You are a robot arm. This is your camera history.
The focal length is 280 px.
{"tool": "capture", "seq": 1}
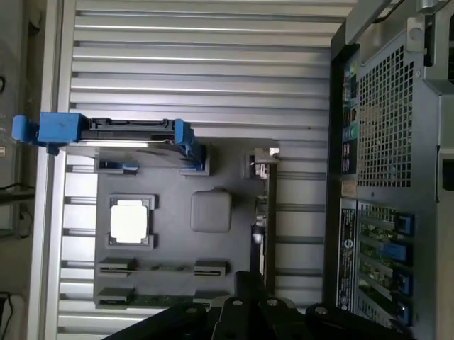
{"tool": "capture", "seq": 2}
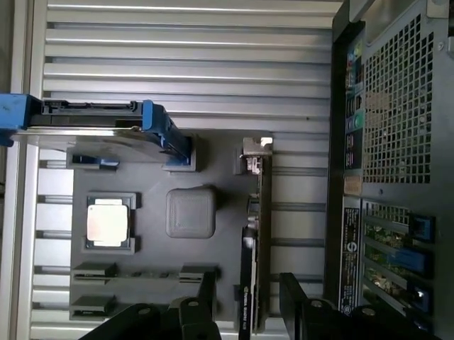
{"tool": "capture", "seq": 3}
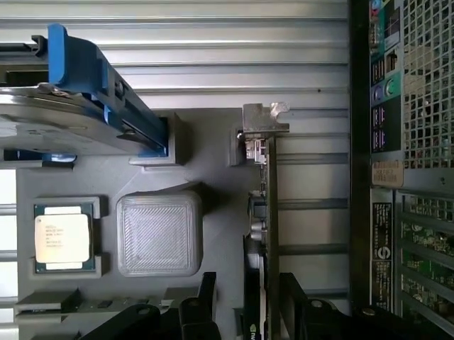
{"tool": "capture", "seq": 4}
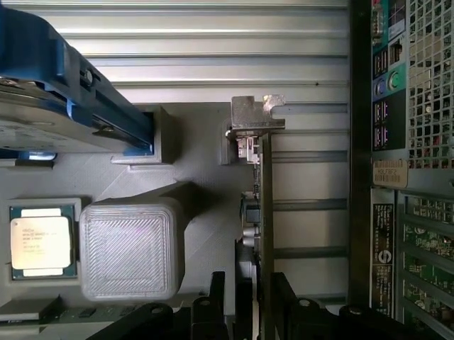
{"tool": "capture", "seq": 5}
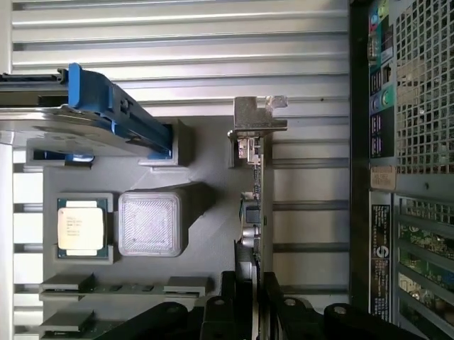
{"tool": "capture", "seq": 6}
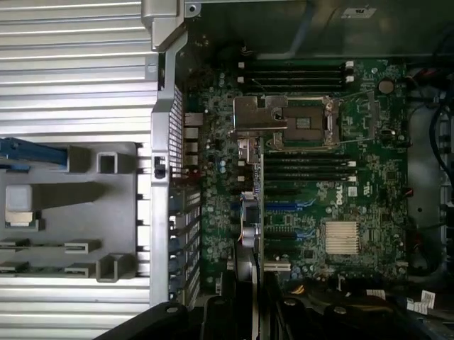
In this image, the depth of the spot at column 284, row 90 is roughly 39 centimetres.
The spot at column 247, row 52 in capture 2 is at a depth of 31 centimetres.
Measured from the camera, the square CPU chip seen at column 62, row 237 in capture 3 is 21 centimetres away.
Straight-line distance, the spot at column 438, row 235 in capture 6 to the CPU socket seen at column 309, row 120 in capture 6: 23 centimetres.
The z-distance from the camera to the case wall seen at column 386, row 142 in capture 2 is 21 centimetres.
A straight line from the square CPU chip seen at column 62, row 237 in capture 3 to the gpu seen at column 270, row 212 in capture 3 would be 16 centimetres long.
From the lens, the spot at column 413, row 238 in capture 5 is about 20 centimetres away.
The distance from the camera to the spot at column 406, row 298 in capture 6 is 33 centimetres.
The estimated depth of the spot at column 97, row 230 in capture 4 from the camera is 8 centimetres.
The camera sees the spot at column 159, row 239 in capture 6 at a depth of 25 centimetres.
